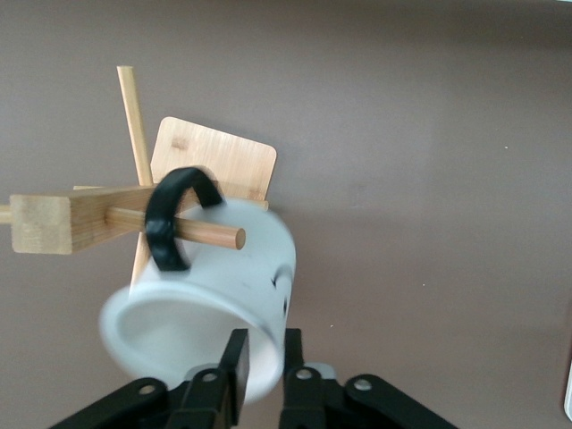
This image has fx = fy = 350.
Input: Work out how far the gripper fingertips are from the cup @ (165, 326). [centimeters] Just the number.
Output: 5.5
